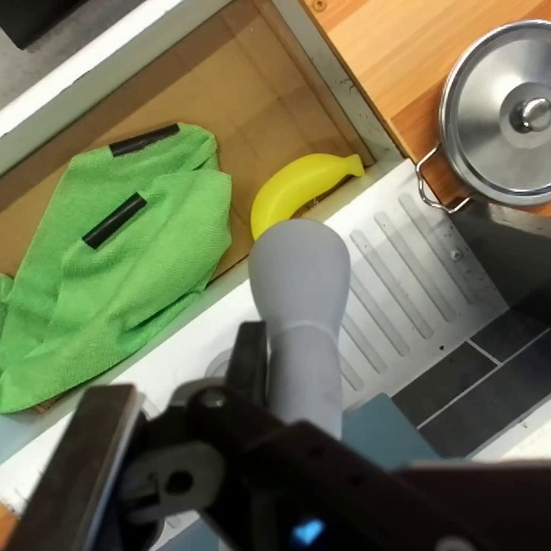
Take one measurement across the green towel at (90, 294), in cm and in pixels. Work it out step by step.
Physical size ~ 24.1 cm
Edge pixels: (12, 411), (202, 129)
Size in the image = sqrt((202 - 12)**2 + (411 - 129)**2) = 340 px
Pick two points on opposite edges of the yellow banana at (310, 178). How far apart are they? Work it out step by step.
Physical size ~ 7.9 cm
Edge pixels: (251, 214), (345, 157)
Size in the image = sqrt((345 - 251)**2 + (214 - 157)**2) = 110 px
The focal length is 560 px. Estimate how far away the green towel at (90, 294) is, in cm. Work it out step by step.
Depth = focal length * physical size / size in the image = 560 * 24.1 / 340 = 39.7 cm
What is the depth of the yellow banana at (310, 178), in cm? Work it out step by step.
Depth = focal length * physical size / size in the image = 560 * 7.9 / 110 = 40.2 cm
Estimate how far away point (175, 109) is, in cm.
39.8
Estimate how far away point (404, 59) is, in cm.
32.1
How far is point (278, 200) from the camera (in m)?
0.404
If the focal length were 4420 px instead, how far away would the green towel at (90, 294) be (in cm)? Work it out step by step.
Depth = focal length * physical size / size in the image = 4420 * 24.1 / 340 = 313.3 cm
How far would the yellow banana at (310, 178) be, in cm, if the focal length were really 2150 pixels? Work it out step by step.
Depth = focal length * physical size / size in the image = 2150 * 7.9 / 110 = 154.4 cm
